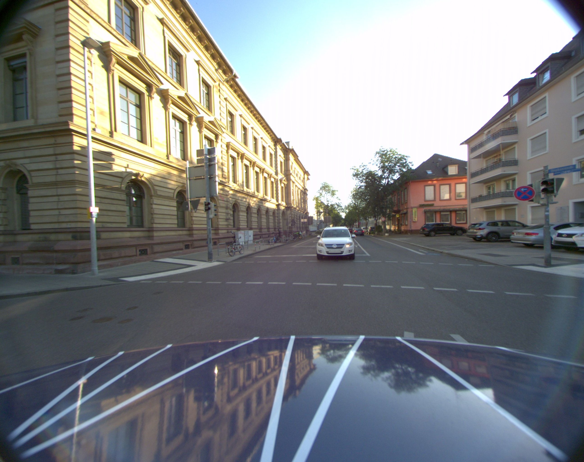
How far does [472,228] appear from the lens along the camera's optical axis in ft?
52.4

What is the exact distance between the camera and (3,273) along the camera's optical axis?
27.4 feet

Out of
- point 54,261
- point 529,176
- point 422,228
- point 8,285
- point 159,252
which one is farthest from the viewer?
point 422,228

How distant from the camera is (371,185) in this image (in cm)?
3092

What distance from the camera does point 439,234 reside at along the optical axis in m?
24.7

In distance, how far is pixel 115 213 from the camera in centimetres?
949

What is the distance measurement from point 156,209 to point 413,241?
22.3 m

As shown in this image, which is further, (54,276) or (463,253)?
(463,253)

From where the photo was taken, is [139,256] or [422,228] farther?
[422,228]

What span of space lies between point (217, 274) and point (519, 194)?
12225 mm

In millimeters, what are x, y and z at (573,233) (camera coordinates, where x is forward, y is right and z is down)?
(8975, 12294, 24)

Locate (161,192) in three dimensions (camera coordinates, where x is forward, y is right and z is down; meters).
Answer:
(11.97, -7.68, -2.35)

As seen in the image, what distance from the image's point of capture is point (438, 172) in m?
31.3

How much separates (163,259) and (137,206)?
3215 millimetres

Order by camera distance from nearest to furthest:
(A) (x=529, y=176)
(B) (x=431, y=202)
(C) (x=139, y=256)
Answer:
(C) (x=139, y=256), (A) (x=529, y=176), (B) (x=431, y=202)

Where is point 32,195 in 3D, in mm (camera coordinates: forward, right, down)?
(8318, -10563, -1525)

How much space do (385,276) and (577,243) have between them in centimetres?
926

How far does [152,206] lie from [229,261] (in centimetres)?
519

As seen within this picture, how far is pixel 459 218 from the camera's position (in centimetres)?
3034

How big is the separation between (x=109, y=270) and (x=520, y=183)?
1147 inches

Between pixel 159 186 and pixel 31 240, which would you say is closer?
pixel 31 240

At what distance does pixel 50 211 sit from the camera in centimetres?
821

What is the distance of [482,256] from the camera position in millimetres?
10243
